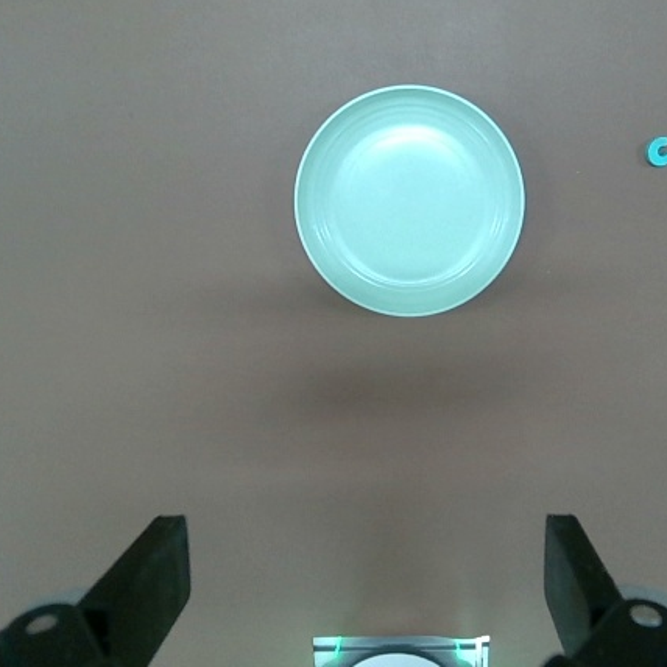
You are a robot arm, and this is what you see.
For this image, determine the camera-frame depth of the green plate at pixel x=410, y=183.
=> Around 21.0 inches
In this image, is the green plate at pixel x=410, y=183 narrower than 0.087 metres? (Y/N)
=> N
